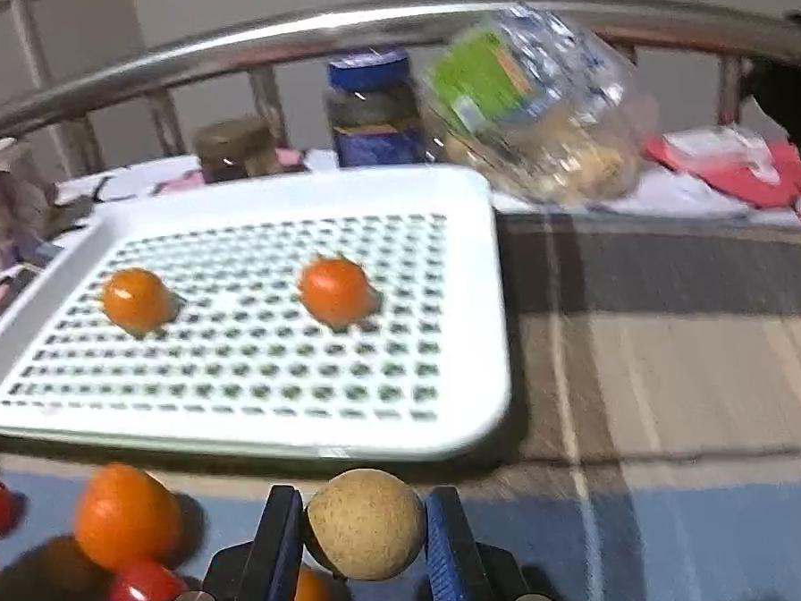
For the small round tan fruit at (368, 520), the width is 2.4 cm.
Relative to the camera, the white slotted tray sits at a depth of 28.1 cm.
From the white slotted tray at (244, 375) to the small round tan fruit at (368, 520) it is 18.3 cm.
